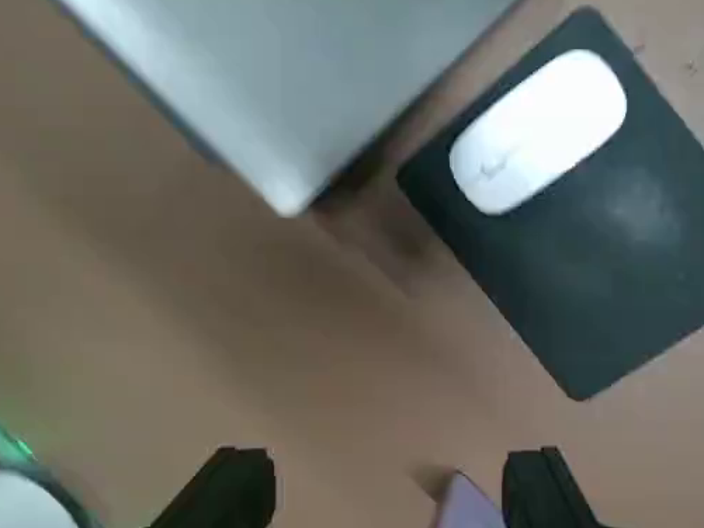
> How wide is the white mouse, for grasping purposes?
0.058 m
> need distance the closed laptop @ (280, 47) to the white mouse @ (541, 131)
0.157 m
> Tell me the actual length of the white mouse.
0.111 m
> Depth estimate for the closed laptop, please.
0.298 m
